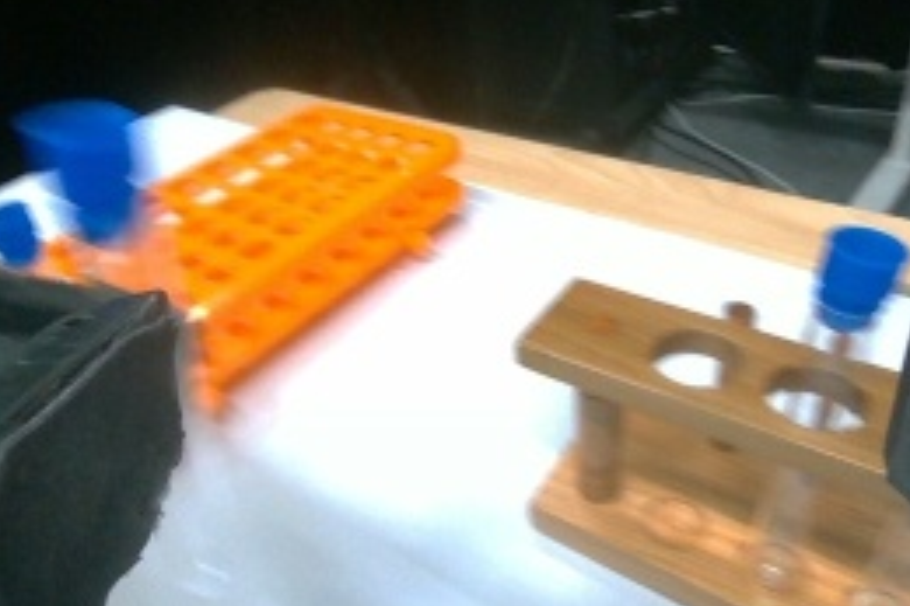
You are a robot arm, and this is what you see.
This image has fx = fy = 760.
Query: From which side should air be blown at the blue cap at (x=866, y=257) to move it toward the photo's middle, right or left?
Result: Right.
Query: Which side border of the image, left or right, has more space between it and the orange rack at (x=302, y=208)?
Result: Right.
